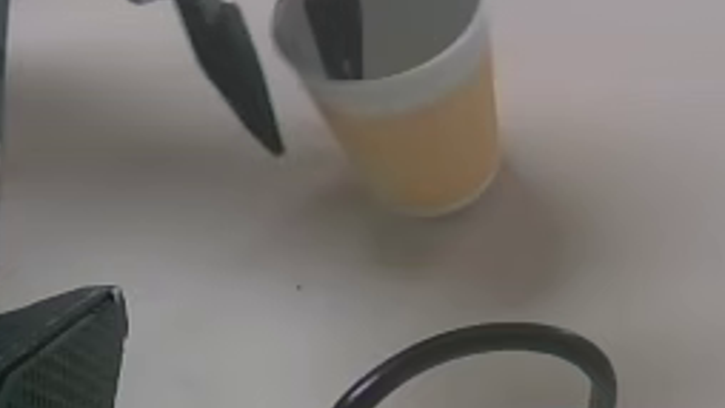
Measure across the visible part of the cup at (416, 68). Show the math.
True size ≈ 6.2 cm
Edges: (330, 124), (486, 24)
Apparent size = √((486 − 330)² + (124 − 24)²) = 185 px
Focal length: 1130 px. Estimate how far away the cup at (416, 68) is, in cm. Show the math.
Distance from the camera = focal length × true size ÷ apparent size = 1130 × 6.2 ÷ 185 = 37.9 cm
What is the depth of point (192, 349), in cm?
39.2
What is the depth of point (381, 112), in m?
0.36
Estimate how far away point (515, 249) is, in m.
0.41
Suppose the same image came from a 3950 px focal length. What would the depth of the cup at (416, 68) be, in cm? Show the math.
Distance from the camera = focal length × true size ÷ apparent size = 3950 × 6.2 ÷ 185 = 132.4 cm
